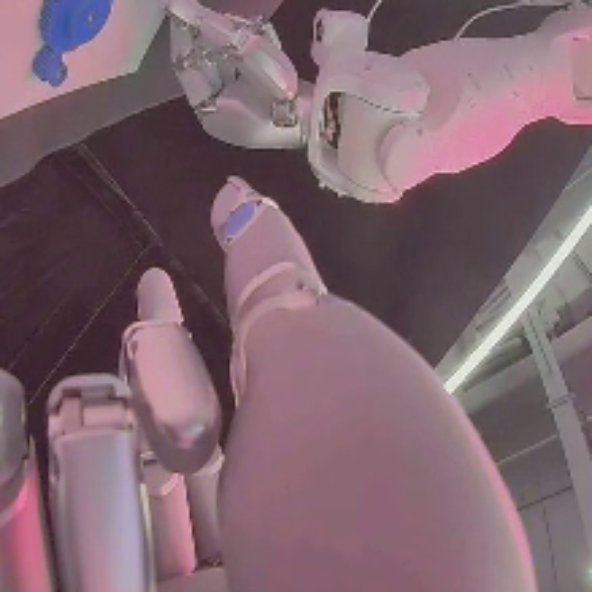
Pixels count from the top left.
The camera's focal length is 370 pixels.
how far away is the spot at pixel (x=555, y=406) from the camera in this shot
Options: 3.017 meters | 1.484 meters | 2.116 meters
2.116 meters
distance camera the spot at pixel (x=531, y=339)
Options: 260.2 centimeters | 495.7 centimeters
260.2 centimeters
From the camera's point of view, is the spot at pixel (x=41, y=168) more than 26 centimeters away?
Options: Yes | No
Yes
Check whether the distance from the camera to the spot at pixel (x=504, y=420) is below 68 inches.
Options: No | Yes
No
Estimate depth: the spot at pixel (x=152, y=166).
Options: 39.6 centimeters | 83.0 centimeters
83.0 centimeters
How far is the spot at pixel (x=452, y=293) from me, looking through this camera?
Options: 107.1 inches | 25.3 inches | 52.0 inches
52.0 inches
